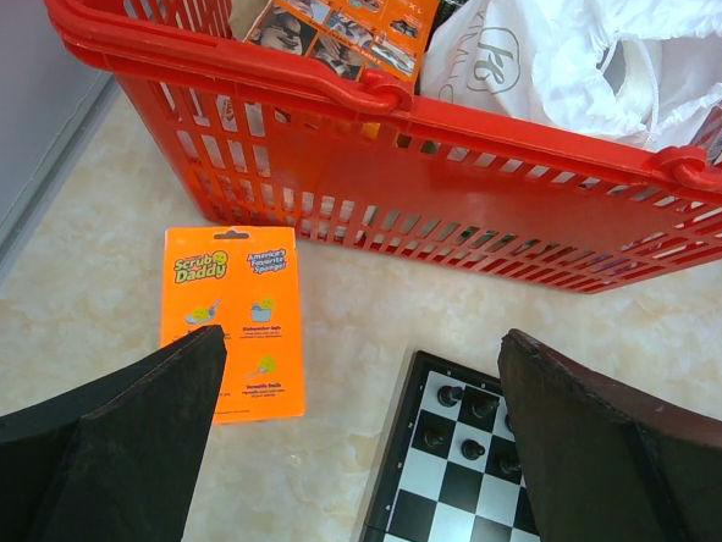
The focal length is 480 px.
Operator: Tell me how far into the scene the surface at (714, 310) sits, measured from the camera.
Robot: Looks like 0.494 m.
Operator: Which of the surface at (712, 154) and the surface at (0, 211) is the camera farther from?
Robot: The surface at (0, 211), it's more distant.
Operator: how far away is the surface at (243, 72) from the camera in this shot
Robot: Looks like 0.203 m.
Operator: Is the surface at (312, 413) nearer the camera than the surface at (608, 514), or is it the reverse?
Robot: The surface at (608, 514) is closest.
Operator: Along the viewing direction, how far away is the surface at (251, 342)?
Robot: Approximately 0.353 m.
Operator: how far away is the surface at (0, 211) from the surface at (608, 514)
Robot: They're about 0.526 m apart.
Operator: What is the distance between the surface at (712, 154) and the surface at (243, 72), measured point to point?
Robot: Best guess: 0.298 m.
